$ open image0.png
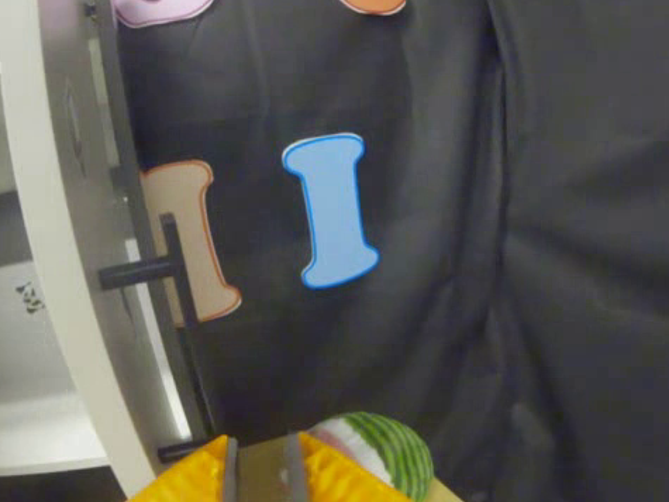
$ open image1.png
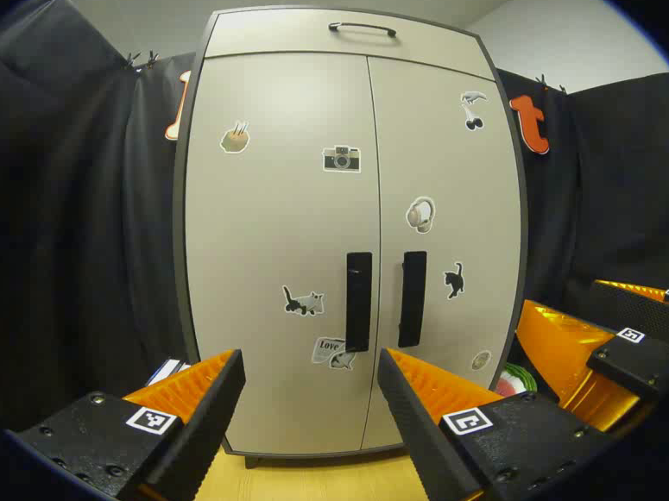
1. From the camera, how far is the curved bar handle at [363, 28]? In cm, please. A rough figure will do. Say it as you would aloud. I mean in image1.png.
Thirty-one centimetres
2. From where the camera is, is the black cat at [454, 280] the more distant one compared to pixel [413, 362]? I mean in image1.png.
Yep
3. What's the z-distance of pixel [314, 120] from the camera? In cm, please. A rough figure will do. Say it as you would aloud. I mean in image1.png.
Thirty-two centimetres
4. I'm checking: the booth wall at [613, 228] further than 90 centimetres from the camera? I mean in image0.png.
Nope
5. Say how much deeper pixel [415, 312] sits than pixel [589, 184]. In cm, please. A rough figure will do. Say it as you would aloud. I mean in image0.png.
Twenty centimetres
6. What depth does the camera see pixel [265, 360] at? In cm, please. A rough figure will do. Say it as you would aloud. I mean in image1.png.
Thirty-four centimetres
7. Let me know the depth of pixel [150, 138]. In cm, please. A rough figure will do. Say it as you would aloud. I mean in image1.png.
Sixty-six centimetres
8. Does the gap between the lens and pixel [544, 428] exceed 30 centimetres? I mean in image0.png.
Yep
